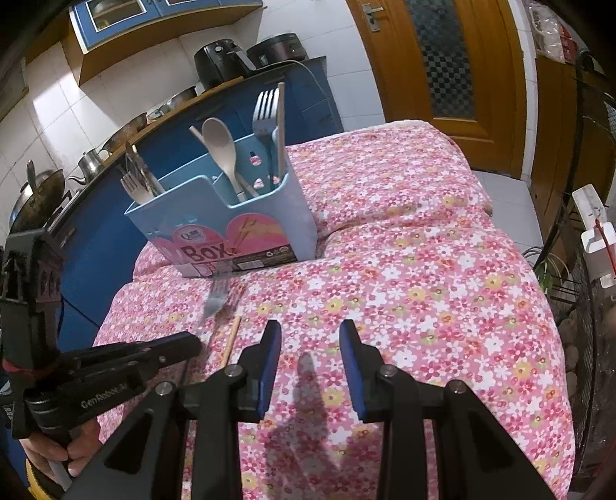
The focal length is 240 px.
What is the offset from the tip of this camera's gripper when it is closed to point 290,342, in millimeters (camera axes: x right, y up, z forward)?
(-14, -18, 37)

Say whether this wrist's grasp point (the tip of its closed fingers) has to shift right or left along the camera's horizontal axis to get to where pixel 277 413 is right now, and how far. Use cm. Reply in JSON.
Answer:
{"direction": "left", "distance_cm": 2.1}

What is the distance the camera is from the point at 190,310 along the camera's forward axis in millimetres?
228

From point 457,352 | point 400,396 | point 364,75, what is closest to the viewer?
point 400,396

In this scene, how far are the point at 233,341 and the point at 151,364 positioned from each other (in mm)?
75

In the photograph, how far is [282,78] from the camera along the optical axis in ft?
2.727

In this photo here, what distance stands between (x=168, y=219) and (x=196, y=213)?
39 mm

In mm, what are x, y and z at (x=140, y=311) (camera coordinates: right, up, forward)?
(-237, -62, 268)

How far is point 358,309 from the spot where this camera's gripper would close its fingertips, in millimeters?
49

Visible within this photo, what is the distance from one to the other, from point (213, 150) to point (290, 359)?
19.5 centimetres

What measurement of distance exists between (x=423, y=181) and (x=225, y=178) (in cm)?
21.0

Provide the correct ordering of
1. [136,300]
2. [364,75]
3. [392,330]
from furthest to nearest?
[364,75] → [136,300] → [392,330]

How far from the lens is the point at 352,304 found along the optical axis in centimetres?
16.9

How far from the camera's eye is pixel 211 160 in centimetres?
20.4

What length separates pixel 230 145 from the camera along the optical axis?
188 millimetres

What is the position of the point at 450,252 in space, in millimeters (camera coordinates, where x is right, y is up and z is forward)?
(112, 12, 162)

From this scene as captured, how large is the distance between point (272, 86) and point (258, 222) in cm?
98.7

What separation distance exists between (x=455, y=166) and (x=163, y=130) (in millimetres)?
752

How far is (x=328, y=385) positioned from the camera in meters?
0.136

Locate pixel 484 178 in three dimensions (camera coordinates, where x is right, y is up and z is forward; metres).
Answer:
(1.028, 0.522, 1.021)

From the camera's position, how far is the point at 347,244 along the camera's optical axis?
230mm

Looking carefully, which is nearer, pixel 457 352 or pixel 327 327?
pixel 457 352

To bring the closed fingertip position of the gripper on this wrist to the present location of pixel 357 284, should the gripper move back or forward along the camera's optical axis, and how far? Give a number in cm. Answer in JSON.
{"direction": "forward", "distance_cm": 4.9}

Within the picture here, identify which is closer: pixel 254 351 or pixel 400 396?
pixel 400 396

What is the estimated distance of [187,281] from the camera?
0.866ft

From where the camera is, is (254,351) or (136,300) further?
(136,300)

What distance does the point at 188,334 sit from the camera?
0.553 ft
